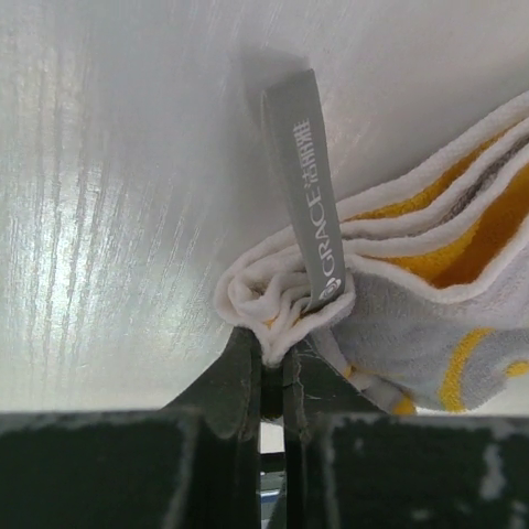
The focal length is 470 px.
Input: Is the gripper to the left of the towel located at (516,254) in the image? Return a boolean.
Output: True
